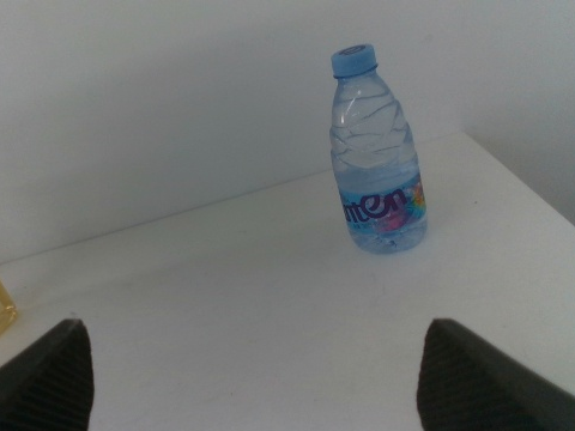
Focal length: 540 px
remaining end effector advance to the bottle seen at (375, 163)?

~291 millimetres

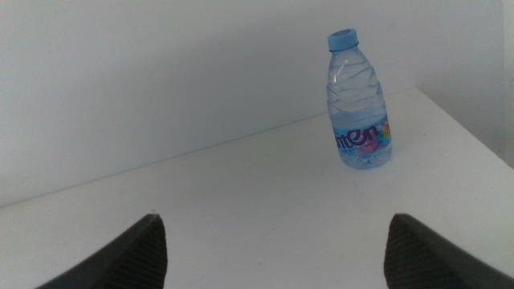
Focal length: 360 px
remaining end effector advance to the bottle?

~292 millimetres

